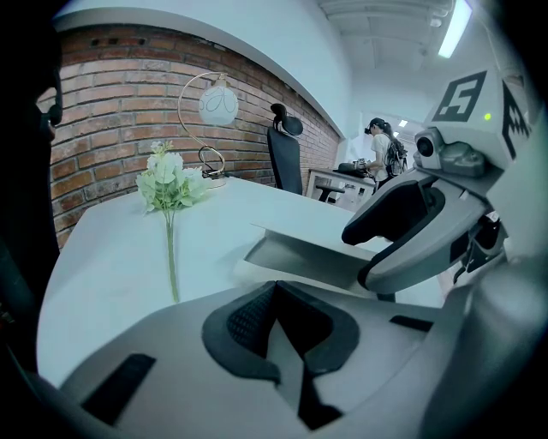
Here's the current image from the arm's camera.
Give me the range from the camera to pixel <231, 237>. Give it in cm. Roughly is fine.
Maybe 18 cm.

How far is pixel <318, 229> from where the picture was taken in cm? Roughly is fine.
Close to 23 cm.

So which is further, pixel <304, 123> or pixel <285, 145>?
Pixel <304, 123> is further away.

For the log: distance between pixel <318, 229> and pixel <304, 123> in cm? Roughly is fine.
Straight line: 137 cm.

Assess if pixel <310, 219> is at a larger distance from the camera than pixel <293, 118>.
no

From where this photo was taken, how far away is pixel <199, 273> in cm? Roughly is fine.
About 12 cm.

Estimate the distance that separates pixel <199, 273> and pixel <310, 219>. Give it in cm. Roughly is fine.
About 22 cm.

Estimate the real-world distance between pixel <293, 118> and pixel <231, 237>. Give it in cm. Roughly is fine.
93 cm

